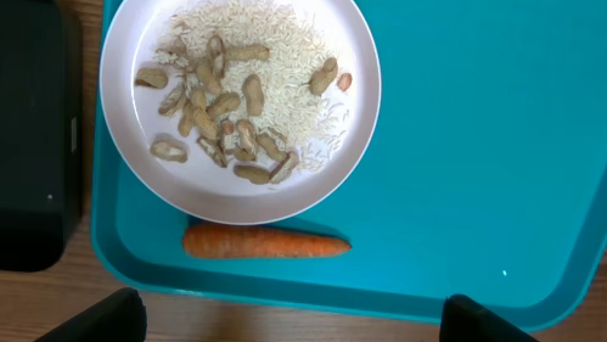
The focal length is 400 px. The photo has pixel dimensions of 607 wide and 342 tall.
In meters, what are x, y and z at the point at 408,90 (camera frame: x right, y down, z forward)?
(0.078, -0.060, 0.297)

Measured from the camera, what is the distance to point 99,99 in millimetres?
261

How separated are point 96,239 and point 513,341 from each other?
11.30 inches

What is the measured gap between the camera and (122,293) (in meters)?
0.086

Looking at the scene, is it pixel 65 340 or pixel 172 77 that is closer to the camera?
pixel 65 340

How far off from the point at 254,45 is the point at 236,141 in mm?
66

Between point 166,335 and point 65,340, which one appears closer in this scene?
point 65,340

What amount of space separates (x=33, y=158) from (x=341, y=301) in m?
0.260

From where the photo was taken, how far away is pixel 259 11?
261 mm

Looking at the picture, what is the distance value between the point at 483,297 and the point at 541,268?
57 mm

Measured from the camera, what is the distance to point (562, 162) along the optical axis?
32.7 centimetres

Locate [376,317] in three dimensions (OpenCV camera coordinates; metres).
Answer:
(0.064, 0.129, 0.350)

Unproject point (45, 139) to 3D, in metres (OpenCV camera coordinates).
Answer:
(-0.183, -0.022, 0.274)

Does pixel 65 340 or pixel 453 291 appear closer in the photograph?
pixel 65 340

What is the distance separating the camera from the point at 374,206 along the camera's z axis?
0.320 meters

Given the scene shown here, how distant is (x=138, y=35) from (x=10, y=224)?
173mm

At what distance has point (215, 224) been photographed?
29.1 cm

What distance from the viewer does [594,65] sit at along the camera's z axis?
0.308 m

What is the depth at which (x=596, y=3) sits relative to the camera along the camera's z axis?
0.967 feet

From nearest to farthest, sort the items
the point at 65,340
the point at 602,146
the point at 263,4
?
the point at 65,340 → the point at 263,4 → the point at 602,146

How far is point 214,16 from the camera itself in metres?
0.257

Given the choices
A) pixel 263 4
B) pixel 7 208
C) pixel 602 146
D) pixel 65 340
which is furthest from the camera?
pixel 602 146

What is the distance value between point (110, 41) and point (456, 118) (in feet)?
0.823
